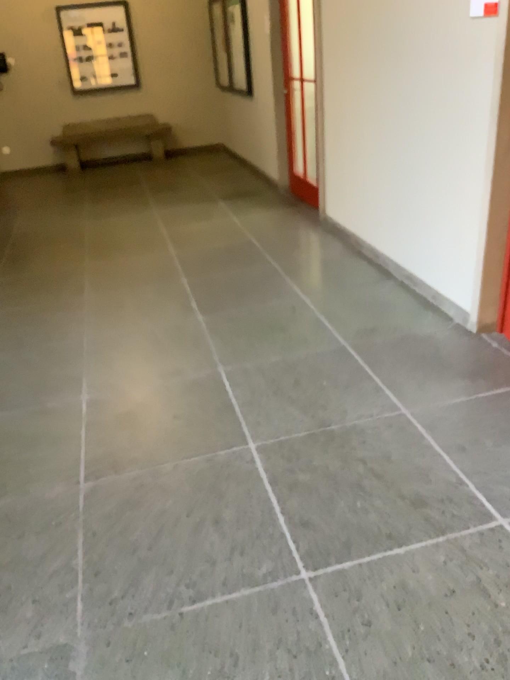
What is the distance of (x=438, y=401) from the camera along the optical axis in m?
2.56

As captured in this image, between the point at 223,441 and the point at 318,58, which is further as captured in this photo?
the point at 318,58

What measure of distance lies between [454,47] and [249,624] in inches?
107

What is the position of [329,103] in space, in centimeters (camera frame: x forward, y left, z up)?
(461, -61, 185)

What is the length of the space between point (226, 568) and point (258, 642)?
0.28 meters

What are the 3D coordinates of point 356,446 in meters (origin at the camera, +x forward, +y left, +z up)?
(2.33, -0.42, -0.46)

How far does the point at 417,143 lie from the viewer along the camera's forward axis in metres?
3.32

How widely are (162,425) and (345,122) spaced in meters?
2.90

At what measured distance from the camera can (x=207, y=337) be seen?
3324 millimetres

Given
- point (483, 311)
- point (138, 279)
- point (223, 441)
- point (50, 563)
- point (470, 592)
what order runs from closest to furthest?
point (470, 592) < point (50, 563) < point (223, 441) < point (483, 311) < point (138, 279)

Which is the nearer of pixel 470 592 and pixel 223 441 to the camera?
pixel 470 592

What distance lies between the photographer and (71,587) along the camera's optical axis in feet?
5.98

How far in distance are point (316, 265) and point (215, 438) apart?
81.4 inches

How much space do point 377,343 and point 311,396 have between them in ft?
2.01

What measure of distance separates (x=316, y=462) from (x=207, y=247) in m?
2.87

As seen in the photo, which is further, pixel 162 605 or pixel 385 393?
pixel 385 393

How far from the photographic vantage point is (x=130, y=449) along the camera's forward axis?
96.0 inches

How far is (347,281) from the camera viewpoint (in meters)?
3.88

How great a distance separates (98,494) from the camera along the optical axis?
220 centimetres

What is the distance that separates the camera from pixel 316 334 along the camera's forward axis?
127 inches

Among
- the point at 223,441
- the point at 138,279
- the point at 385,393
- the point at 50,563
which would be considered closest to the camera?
the point at 50,563

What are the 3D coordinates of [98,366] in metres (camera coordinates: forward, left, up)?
(3.11, 0.85, -0.18)

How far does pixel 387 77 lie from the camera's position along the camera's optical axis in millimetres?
3523
